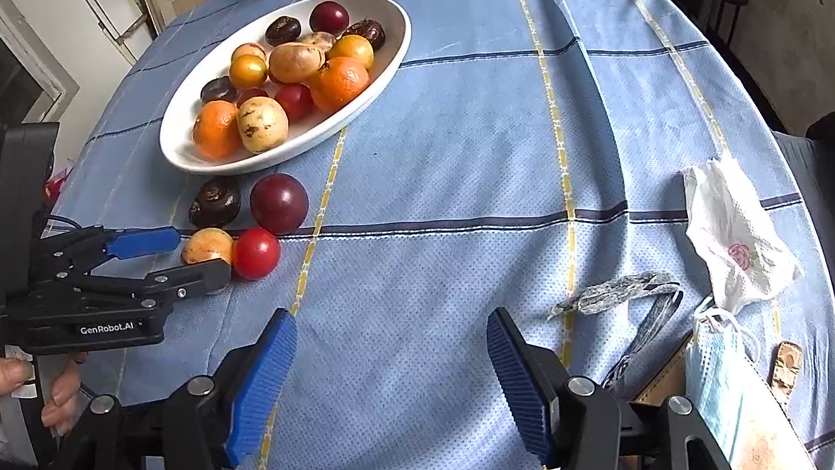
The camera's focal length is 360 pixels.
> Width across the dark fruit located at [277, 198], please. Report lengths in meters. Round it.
Around 0.04 meters across.
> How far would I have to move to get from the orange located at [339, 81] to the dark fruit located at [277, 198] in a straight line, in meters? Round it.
0.09 meters
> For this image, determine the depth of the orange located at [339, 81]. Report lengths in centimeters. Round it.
About 24 centimeters.
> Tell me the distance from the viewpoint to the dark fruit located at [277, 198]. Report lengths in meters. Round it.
I'd say 0.22 meters.
